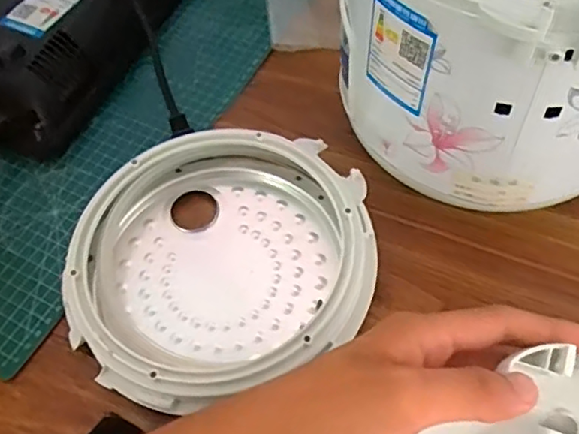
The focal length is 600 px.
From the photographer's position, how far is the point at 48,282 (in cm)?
40.9

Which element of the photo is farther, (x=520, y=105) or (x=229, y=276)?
(x=229, y=276)

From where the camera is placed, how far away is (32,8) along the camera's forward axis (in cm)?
49.6

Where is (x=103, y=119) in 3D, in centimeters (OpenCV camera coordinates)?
(-15.1, -7.9, 48.3)

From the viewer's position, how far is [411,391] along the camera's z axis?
0.694 feet

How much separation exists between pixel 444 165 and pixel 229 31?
271 millimetres

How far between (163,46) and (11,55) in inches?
4.80

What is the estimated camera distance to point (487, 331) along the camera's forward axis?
0.251 metres

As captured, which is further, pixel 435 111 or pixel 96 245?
pixel 96 245

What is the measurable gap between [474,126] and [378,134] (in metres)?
0.077

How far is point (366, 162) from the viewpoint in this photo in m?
0.424

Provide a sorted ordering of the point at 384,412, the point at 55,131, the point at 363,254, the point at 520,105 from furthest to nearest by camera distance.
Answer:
the point at 55,131, the point at 363,254, the point at 520,105, the point at 384,412

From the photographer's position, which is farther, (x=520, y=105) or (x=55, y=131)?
(x=55, y=131)

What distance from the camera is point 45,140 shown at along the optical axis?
0.465 metres

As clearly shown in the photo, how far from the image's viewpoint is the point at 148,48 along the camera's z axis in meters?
0.499

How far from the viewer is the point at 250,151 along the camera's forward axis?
17.05 inches

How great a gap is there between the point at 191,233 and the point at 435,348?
0.220m

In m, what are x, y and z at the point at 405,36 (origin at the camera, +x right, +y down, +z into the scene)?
(0.061, -0.095, 0.313)

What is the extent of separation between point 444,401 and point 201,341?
194 mm

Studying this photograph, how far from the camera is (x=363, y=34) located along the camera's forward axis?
0.356 meters

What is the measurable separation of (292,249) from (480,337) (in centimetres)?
17.8

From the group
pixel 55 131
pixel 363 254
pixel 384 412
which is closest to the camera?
pixel 384 412

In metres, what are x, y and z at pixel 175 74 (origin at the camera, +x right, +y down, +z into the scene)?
(-0.097, -0.121, 0.506)
